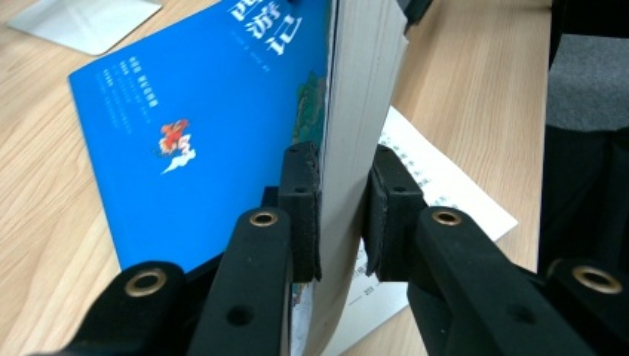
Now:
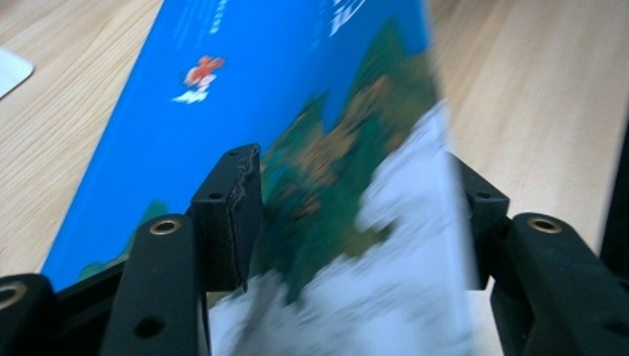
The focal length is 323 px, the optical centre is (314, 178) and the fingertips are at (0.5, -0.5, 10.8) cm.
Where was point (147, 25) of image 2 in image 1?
[65, 122]
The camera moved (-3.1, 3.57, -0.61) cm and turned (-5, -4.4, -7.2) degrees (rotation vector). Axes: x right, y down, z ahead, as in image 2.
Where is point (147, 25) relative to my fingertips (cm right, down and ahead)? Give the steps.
In image 1: (65, 122)
Lens distortion: small
With the camera's turn undone = (65, 122) rotated by (5, 4.4, 7.2) degrees = (108, 68)
Disparity in y = 68 - 25 = 43 px
Pixels from centre = 68 - 178 = -110 px
Depth = (focal length * move down - pixels from centre * move ahead) / disparity = (323 * 3.57 - (-110) * (-0.61)) / 43 = (1153.11 - 67.1) / 43 = 1086.01 / 43 = 25.3 cm
Right of the camera: about -13.2 cm
Down from the camera: about -12.1 cm
Offset = (right, down, depth) - fingertips = (-13.2, -12.1, 25.3) - (0.5, -0.5, 10.8) = (-13.7, -11.6, 14.5) cm
Would the fingertips close on that exact spot? no
